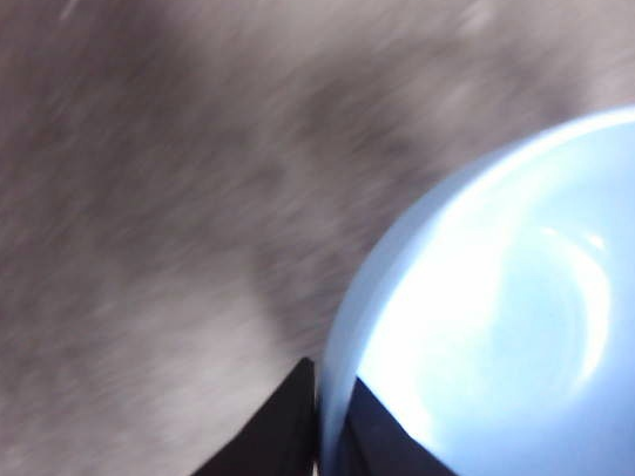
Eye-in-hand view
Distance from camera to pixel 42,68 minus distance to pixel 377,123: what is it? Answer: -1.4 inches.
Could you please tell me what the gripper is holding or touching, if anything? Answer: The gripper is at the rim of a light blue, bowl-like object and appears to be gripping it.
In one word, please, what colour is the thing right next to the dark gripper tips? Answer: Blue
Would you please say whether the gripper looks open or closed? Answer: Mostly closed
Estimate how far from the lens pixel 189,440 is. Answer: 6.1 inches.
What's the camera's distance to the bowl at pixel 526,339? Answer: 6.5 inches.
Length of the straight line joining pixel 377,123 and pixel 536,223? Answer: 2.2 inches.
